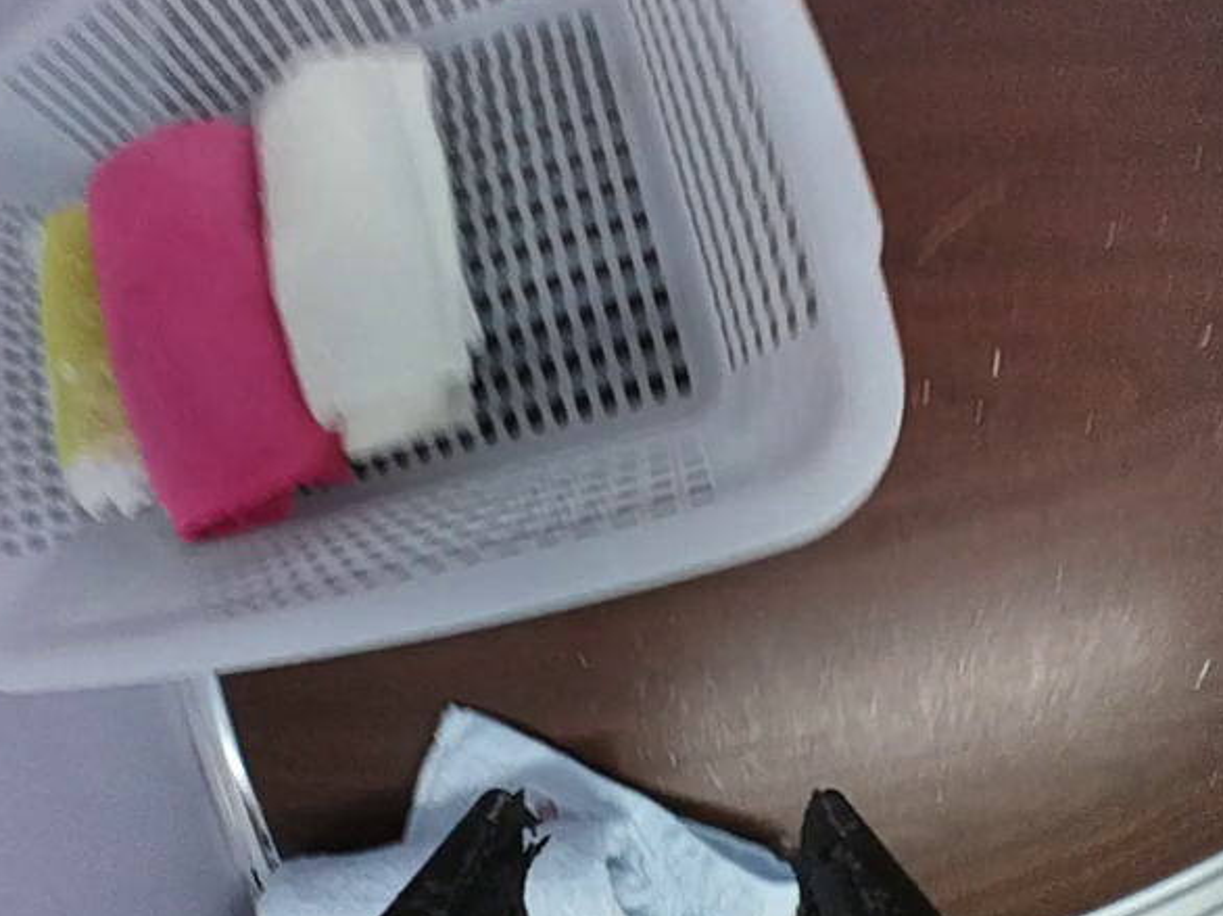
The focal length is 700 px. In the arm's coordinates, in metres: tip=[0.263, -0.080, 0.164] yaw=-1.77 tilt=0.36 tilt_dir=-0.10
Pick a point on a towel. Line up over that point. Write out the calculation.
Towel: at (228, 432)
Spot straight below the gripper: (675, 575)
Offset right in the picture ≈ -0.143 m
Offset up in the picture ≈ 0.055 m
Picture right, in the arm's axes = (cos(yaw), sin(yaw)) = (cos(-1.77), sin(-1.77)) = (-0.198, -0.980)
Picture up, in the arm's axes = (-sin(yaw), cos(yaw)) = (0.980, -0.198)
Move = offset right × picture right + offset up × picture up = -0.143 × (-0.198, -0.980) + 0.055 × (0.980, -0.198) = (0.082, 0.129) m
Target = tip + move = (0.263, -0.080) + (0.082, 0.129) = (0.345, 0.049) m
Length of the move = √(0.082² + 0.129²) = 0.153 m
Lined up to begin with (within 0.02 m)? 0.153 ≥ 0.02, so no
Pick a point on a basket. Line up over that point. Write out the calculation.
Basket: at (687, 389)
Spot straight below the gripper: (675, 575)
Offset right in the picture ≈ 0.003 m
Offset up in the picture ≈ 0.070 m
Picture right, in the arm's axes = (cos(yaw), sin(yaw)) = (cos(-1.77), sin(-1.77)) = (-0.198, -0.980)
Picture up, in the arm's axes = (-sin(yaw), cos(yaw)) = (0.980, -0.198)
Move = offset right × picture right + offset up × picture up = 0.003 × (-0.198, -0.980) + 0.070 × (0.980, -0.198) = (0.068, -0.017) m
Target = tip + move = (0.263, -0.080) + (0.068, -0.017) = (0.331, -0.097) m
Length of the move = √(0.068² + (-0.017)²) = 0.070 m
Lined up to begin with (within 0.02 m)? 0.070 ≥ 0.02, so no
